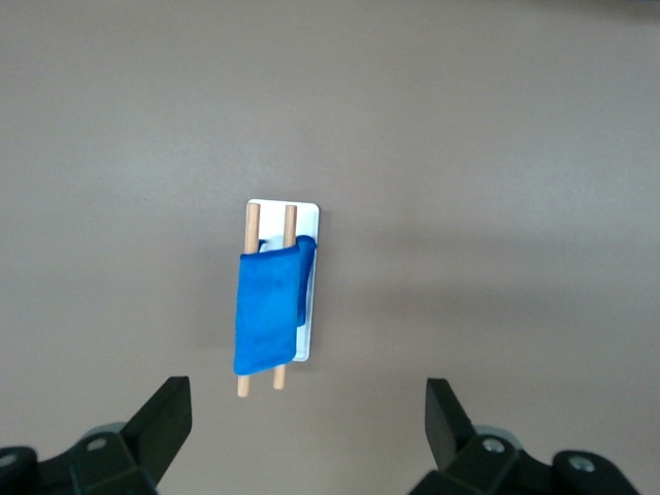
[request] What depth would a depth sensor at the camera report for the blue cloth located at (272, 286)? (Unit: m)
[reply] About 0.490 m
